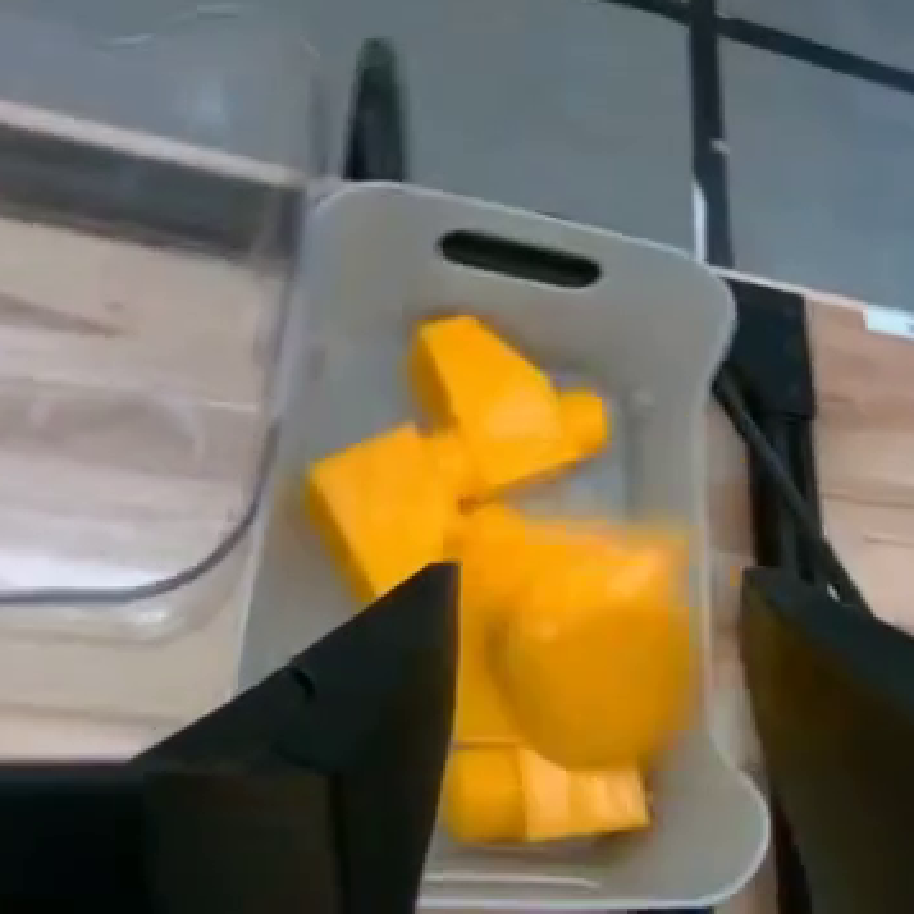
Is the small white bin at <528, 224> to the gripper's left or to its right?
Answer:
Left.
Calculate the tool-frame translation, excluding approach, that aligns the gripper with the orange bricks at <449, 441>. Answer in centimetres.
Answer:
3.6 cm left; 3.8 cm down.
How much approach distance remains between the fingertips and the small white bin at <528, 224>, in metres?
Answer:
~0.188 m.
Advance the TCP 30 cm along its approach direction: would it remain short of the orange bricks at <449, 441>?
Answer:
Nope.
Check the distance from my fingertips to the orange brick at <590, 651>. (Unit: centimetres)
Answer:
~13.4 cm.
